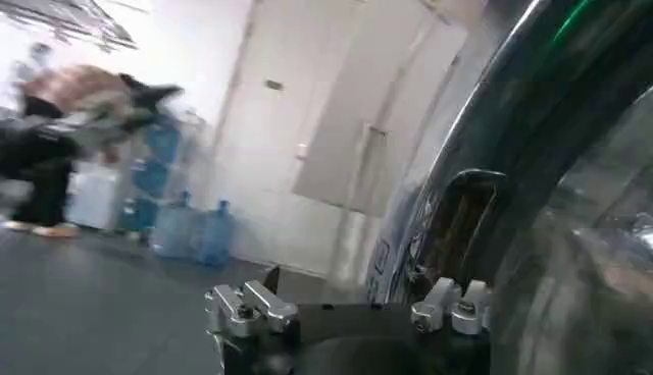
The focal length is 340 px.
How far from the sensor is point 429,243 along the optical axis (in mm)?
210

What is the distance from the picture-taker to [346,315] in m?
0.154

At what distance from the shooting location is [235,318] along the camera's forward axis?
0.437 feet

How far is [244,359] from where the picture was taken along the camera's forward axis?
12.2cm

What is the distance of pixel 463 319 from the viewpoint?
14.2 centimetres

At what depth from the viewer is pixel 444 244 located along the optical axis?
0.211 m
